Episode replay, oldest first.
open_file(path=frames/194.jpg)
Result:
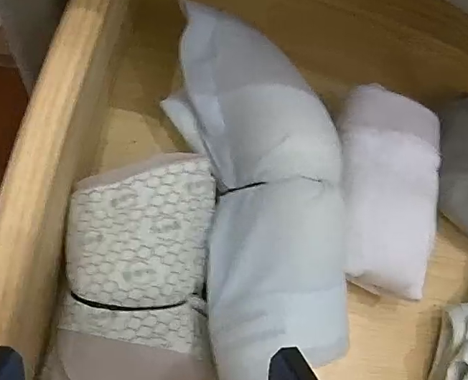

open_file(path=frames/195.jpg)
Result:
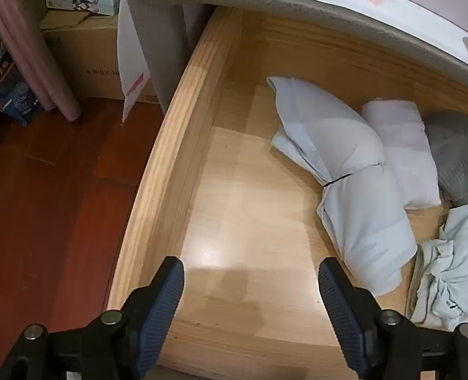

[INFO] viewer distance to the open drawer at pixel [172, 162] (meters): 0.154
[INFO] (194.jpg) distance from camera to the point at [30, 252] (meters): 0.120
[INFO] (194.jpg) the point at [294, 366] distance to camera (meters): 0.099
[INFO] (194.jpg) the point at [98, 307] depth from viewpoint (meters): 0.145
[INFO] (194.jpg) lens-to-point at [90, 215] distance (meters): 0.155
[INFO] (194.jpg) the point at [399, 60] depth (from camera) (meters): 0.267
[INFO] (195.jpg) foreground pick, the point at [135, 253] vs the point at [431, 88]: point at [135, 253]
